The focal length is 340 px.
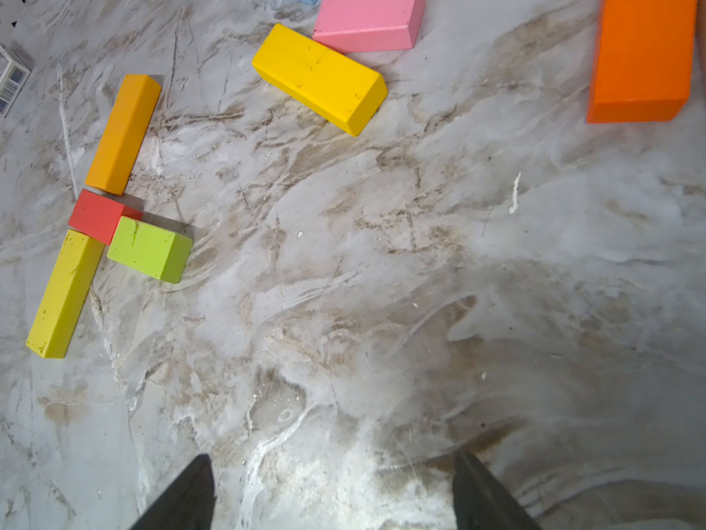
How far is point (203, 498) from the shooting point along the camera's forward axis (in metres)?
0.084

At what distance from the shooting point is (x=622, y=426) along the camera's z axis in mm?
128

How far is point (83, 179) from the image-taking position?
0.291 meters

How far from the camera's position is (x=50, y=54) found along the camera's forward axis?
0.366 metres

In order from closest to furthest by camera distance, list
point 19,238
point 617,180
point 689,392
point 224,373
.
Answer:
1. point 689,392
2. point 617,180
3. point 224,373
4. point 19,238

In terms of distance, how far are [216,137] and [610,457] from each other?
0.265 metres

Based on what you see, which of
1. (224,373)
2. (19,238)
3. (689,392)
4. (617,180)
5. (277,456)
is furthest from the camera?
(19,238)

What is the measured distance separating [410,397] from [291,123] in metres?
0.165

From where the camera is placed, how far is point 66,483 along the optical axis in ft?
0.719

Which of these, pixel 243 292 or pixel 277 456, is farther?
pixel 243 292

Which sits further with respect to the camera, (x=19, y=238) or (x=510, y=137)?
(x=19, y=238)

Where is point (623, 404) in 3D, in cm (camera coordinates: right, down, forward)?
(9.8, 4.8, 12.9)

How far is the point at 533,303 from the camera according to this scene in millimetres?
147

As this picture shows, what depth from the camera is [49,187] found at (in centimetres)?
30.9

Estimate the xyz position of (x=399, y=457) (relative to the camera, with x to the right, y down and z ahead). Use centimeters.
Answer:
(2.0, 8.0, 15.1)

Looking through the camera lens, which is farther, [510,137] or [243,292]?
[243,292]

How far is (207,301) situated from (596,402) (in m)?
0.200

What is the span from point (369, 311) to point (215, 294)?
101mm

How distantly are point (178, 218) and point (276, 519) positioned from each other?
18.5 centimetres

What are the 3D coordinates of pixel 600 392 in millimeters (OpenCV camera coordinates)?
(92, 45, 132)

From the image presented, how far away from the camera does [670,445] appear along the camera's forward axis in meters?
0.122

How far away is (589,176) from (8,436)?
417 millimetres

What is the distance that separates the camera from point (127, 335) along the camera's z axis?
0.752 ft
